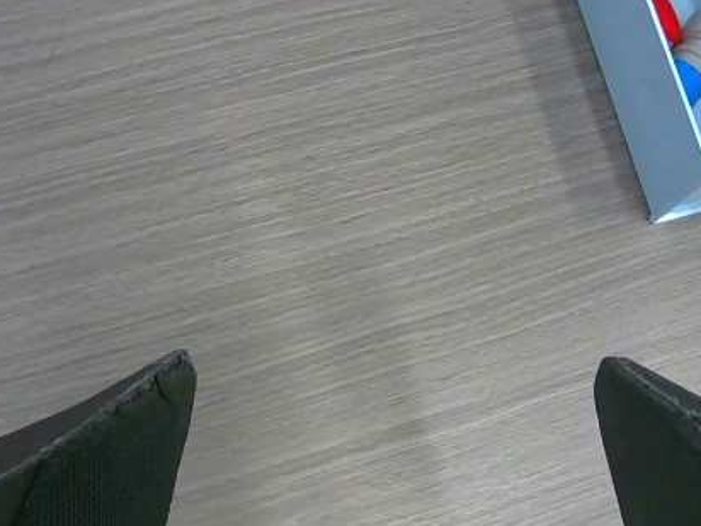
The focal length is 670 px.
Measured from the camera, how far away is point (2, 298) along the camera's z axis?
330 mm

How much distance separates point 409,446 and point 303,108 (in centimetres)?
17.9

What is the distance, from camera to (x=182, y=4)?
1.203ft

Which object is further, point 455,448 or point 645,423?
point 455,448

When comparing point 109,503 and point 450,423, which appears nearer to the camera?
point 109,503

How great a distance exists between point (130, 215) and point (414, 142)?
14.6 cm

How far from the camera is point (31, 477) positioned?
8.8 centimetres

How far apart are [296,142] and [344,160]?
2.6 cm

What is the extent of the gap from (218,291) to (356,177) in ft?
0.29

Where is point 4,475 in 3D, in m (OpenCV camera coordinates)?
(-0.042, 0.026, 0.085)

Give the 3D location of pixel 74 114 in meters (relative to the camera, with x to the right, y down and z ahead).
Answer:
(-0.138, -0.074, 0.352)

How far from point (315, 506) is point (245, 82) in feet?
0.70

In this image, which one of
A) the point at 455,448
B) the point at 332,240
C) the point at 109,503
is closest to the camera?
the point at 109,503

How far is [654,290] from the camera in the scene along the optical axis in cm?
32.9

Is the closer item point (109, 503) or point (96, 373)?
point (109, 503)

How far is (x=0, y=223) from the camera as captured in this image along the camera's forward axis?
339mm

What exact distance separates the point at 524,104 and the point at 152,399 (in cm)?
28.2

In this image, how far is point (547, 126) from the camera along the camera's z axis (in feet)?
1.15

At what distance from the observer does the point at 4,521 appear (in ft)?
0.27

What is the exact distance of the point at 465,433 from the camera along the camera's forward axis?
0.31 metres

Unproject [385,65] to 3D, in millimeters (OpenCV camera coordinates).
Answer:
(19, -105, 358)

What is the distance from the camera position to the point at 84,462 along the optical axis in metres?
0.10

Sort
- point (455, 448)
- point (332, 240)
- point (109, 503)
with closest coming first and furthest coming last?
1. point (109, 503)
2. point (455, 448)
3. point (332, 240)
